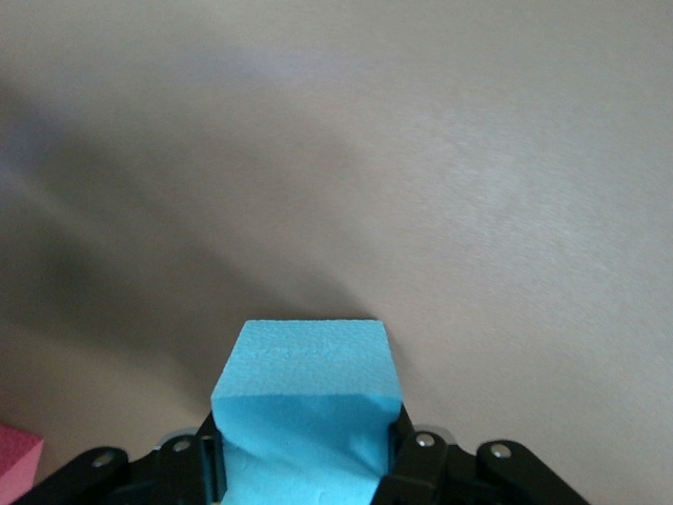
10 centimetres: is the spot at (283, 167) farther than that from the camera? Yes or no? yes
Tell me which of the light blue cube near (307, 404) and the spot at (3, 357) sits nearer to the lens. the light blue cube near (307, 404)
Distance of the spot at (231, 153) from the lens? 16.5 centimetres
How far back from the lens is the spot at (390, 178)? 16.6 centimetres
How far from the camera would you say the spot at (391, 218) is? 16.9 centimetres
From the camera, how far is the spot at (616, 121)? 15.9 centimetres
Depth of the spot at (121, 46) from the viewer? 15.6 centimetres
